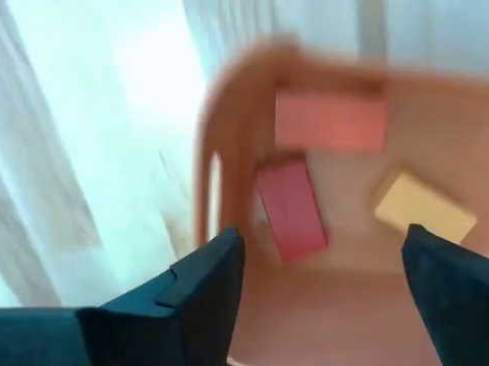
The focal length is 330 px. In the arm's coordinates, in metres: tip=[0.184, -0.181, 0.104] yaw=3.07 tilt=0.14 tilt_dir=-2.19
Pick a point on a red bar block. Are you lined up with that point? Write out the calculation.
Red bar block: at (285, 189)
Where the gripper would land: (299, 184)
Offset right in the image ≈ -0.009 m
Offset up in the image ≈ -0.004 m
Image right, in the arm's axes = (cos(yaw), sin(yaw)) = (cos(3.07), sin(3.07)) = (-0.997, 0.072)
Image up, in the arm's axes = (-sin(yaw), cos(yaw)) = (-0.072, -0.997)
Move = offset right * image right + offset up * image up = -0.009 * (-0.997, 0.072) + (-0.004) * (-0.072, -0.997) = (0.009, 0.003) m
Target = tip + move = (0.184, -0.181) + (0.009, 0.003) = (0.193, -0.178) m
Length of the move = sqrt(0.009^2 + 0.003^2) = 0.009 m
Lined up (within 0.02 m)? 0.009 < 0.02, so yes
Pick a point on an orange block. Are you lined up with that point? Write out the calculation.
Orange block: at (324, 121)
Where the gripper would land: (299, 184)
Offset right in the image ≈ 0.013 m
Offset up in the image ≈ 0.037 m
Image right, in the arm's axes = (cos(yaw), sin(yaw)) = (cos(3.07), sin(3.07)) = (-0.997, 0.072)
Image up, in the arm's axes = (-sin(yaw), cos(yaw)) = (-0.072, -0.997)
Move = offset right * image right + offset up * image up = 0.013 * (-0.997, 0.072) + 0.037 * (-0.072, -0.997) = (-0.016, -0.036) m
Target = tip + move = (0.184, -0.181) + (-0.016, -0.036) = (0.168, -0.217) m
Length of the move = sqrt((-0.016)^2 + (-0.036)^2) = 0.039 m
Lined up (within 0.02 m)? 0.039 >= 0.02, so no
